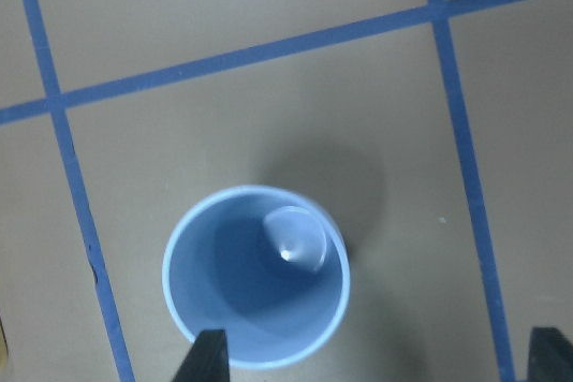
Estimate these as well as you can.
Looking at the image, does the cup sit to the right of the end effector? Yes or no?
No
